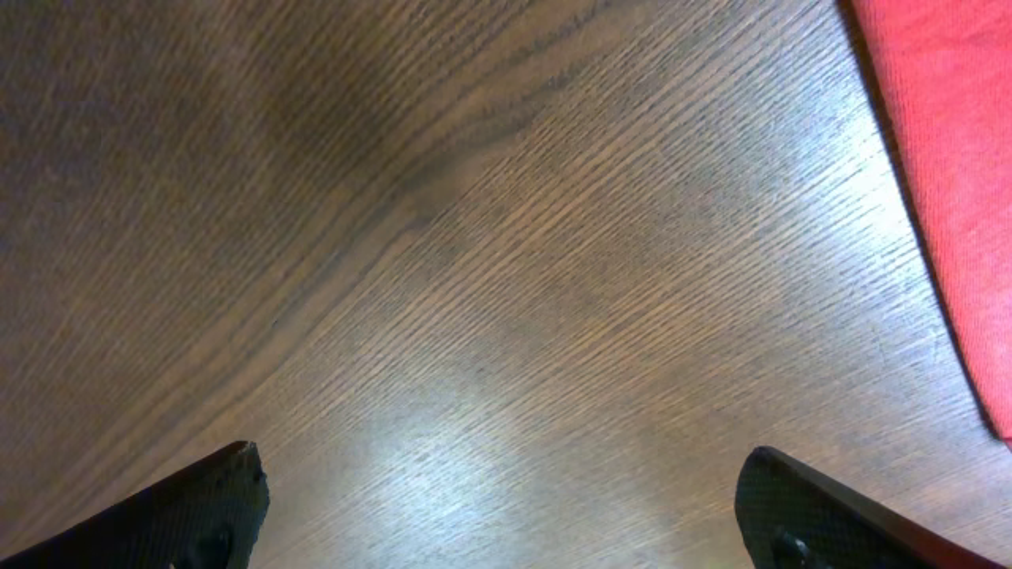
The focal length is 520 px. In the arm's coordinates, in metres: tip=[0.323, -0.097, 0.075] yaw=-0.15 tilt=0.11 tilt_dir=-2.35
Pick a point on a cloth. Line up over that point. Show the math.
Cloth: pixel (940, 40)
Going straight down, the gripper lands at: (520, 260)
Offset right in the image ≈ 0.101 m
Offset up in the image ≈ 0.068 m
Image right, in the arm's axes = (cos(yaw), sin(yaw)) = (cos(-0.15), sin(-0.15)) = (0.989, -0.149)
Image up, in the arm's axes = (-sin(yaw), cos(yaw)) = (0.149, 0.989)
Move = offset right × image right + offset up × image up = 0.101 × (0.989, -0.149) + 0.068 × (0.149, 0.989) = (0.110, 0.052) m
Target = tip + move = (0.323, -0.097) + (0.110, 0.052) = (0.433, -0.045) m
Length of the move = √(0.110² + 0.052²) = 0.122 m
Lined up before the move (within 0.02 m)? 0.122 ≥ 0.02, so no
